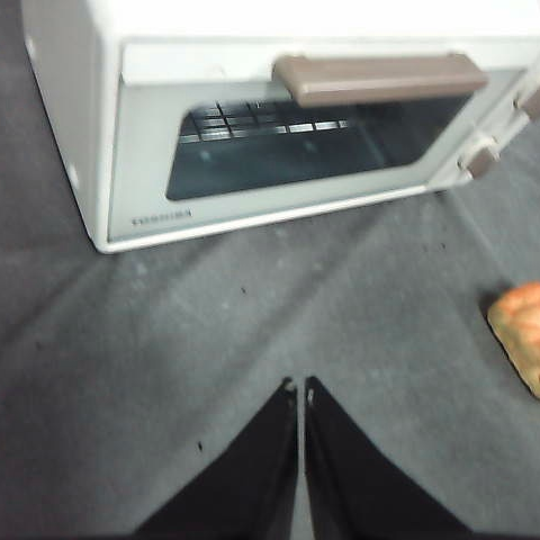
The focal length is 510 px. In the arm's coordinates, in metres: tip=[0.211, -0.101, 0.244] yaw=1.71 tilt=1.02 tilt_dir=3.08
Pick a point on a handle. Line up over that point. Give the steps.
Handle: at (380, 79)
Spot straight below the gripper: (192, 527)
Offset right in the picture: about 0.051 m
Offset up in the picture: about 0.181 m
Picture right, in the arm's axes = (cos(yaw), sin(yaw)) = (cos(1.71), sin(1.71)) = (-0.139, 0.990)
Picture up, in the arm's axes = (-sin(yaw), cos(yaw)) = (-0.990, -0.139)
Move = offset right * picture right + offset up * picture up = 0.051 * (-0.139, 0.990) + 0.181 * (-0.990, -0.139) = (-0.186, 0.025) m
Goal = tip + move = (0.211, -0.101) + (-0.186, 0.025) = (0.025, -0.076) m
Length of the move = sqrt((-0.186)^2 + 0.025^2) = 0.188 m
Already lined up (within 0.02 m)? 0.188 >= 0.02, so no
